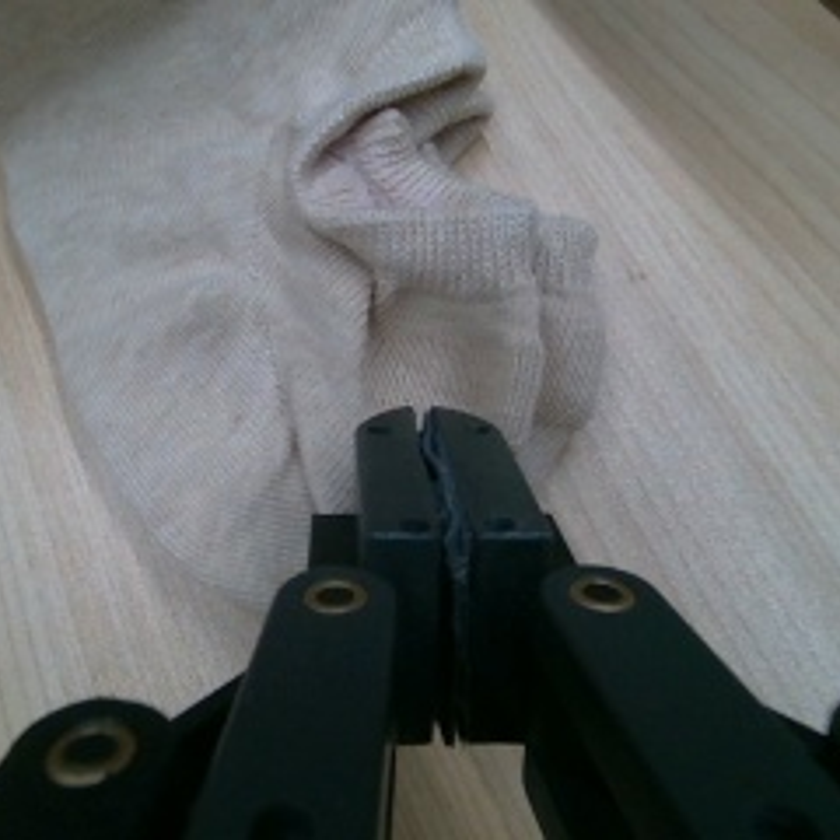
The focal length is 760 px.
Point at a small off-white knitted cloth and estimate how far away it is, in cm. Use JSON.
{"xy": [292, 285], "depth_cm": 11.5}
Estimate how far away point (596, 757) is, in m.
0.053
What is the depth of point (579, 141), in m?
0.138
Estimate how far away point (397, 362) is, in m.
0.109
